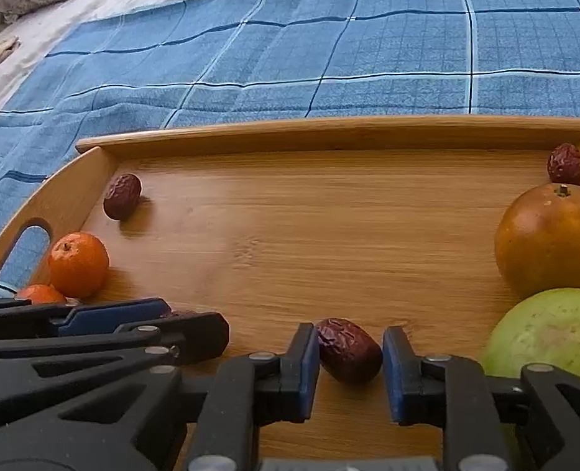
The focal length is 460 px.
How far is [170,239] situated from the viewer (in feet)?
0.842

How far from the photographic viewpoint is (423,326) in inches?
7.20

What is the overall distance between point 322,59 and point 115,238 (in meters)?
0.205

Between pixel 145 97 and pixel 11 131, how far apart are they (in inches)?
8.16

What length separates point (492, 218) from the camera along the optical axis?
20.5 cm

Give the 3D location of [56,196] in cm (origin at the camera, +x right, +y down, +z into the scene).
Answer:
(-16.0, -2.5, 28.7)

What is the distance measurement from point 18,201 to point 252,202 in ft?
0.760

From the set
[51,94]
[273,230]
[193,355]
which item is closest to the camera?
[193,355]

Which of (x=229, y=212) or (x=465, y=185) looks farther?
(x=229, y=212)

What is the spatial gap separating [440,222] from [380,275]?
1.60 inches

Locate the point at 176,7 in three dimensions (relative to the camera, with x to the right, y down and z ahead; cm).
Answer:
(-14.6, -27.4, 50.6)

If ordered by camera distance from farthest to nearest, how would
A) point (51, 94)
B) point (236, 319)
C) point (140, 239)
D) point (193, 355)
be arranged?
point (51, 94)
point (140, 239)
point (236, 319)
point (193, 355)

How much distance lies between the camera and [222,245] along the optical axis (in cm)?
24.2

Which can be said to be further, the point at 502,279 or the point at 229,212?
the point at 229,212

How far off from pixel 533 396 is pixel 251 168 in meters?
0.222

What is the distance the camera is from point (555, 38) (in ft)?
0.975

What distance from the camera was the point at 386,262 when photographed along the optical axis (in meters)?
0.208

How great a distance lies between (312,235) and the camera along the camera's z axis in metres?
0.230

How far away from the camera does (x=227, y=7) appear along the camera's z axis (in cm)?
45.8

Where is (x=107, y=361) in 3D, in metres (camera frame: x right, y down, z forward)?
(-0.049, 0.033, 0.113)

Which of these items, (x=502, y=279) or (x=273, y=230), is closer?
(x=502, y=279)

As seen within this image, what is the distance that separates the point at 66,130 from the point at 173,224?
0.206m

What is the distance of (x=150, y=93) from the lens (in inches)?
14.43
